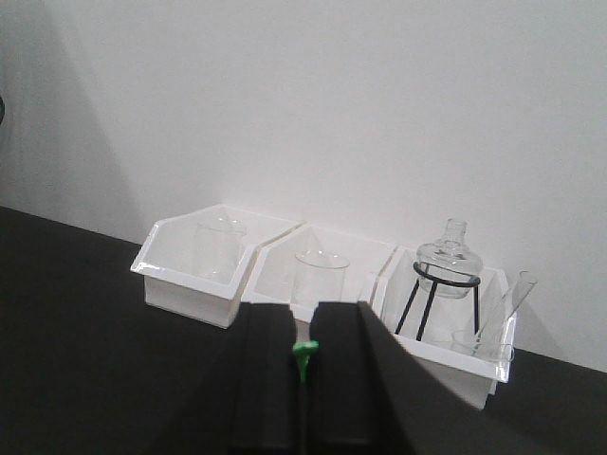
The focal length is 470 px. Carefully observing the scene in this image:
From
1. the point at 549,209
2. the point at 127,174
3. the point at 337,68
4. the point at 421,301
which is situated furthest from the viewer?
the point at 127,174

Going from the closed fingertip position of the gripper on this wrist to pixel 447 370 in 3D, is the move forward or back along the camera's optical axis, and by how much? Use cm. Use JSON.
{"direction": "forward", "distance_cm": 39.9}

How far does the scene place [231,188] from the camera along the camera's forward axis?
81.8 centimetres

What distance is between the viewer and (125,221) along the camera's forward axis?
0.897m

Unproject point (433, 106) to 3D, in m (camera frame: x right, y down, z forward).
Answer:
(0.194, -0.156, 0.692)

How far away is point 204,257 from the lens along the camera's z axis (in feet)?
2.380

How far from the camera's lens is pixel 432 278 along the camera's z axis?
0.558 metres

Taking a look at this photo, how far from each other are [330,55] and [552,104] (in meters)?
0.324

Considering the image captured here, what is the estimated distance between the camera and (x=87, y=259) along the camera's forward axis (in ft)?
2.556

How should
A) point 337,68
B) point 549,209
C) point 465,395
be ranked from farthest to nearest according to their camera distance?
point 337,68, point 549,209, point 465,395

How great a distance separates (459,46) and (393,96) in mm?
112

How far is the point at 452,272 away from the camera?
55.4 centimetres

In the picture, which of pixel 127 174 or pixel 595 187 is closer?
pixel 595 187

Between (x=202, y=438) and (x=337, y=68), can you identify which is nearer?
(x=202, y=438)

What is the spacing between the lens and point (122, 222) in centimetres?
90.0

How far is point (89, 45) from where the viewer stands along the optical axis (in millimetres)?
865

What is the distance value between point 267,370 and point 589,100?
689 mm

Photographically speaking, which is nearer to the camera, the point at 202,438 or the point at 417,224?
the point at 202,438

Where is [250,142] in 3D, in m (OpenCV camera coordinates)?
(-0.087, -0.118, 0.792)

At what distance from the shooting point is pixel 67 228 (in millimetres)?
914

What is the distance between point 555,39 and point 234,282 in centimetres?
53.3

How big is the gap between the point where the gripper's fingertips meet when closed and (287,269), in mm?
517

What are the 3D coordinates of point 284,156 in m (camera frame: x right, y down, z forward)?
(-0.030, -0.093, 0.778)

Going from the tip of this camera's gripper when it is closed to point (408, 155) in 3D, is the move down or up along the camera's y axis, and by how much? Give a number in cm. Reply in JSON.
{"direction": "up", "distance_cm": 11.6}

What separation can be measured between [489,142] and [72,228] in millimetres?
766

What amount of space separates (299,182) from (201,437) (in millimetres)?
708

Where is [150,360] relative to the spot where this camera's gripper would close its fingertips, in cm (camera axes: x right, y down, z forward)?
(-16.8, 13.4, 40.0)
